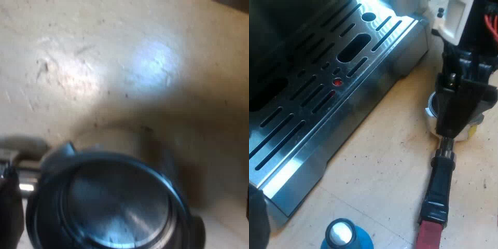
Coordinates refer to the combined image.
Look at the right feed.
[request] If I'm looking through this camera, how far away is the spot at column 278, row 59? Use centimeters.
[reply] 36.4 centimeters
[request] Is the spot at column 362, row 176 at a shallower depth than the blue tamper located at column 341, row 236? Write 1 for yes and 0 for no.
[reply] 0
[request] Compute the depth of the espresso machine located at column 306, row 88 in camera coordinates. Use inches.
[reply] 13.3 inches
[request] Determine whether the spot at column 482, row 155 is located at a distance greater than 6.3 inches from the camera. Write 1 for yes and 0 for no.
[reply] 1
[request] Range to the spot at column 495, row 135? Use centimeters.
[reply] 37.1 centimeters
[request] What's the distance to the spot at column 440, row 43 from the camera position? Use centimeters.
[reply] 45.9 centimeters
